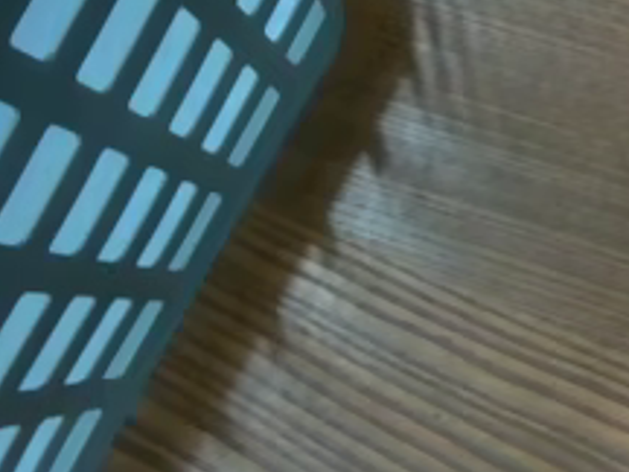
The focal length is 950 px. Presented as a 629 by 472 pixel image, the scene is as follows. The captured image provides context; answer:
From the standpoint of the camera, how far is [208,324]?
353mm

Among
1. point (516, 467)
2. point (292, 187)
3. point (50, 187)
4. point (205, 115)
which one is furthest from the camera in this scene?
point (292, 187)

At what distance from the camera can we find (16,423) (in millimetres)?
260

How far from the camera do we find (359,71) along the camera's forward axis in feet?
1.148

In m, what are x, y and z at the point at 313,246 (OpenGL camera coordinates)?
(0.001, -0.003, -0.345)

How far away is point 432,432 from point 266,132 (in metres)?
0.113

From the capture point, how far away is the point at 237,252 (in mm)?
354

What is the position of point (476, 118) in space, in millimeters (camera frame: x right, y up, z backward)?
(57, 42, -333)

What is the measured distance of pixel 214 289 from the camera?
0.354 meters

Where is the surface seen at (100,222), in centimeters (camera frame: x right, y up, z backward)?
(-4.9, 0.3, -24.4)

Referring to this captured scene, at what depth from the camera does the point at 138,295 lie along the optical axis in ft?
0.945

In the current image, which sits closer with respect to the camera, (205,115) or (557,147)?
(205,115)

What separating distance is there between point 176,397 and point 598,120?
6.92 inches

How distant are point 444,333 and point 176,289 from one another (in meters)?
0.087

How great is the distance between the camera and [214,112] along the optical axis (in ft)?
0.883

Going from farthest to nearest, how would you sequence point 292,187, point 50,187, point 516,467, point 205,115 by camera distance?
1. point 292,187
2. point 516,467
3. point 205,115
4. point 50,187

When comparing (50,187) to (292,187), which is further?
(292,187)

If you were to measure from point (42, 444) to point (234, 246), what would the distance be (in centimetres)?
10.0

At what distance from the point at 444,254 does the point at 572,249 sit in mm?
45

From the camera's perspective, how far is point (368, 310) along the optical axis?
0.334m

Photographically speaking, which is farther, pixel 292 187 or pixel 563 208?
pixel 292 187

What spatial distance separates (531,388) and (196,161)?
13.0 centimetres

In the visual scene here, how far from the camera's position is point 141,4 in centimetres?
21.3
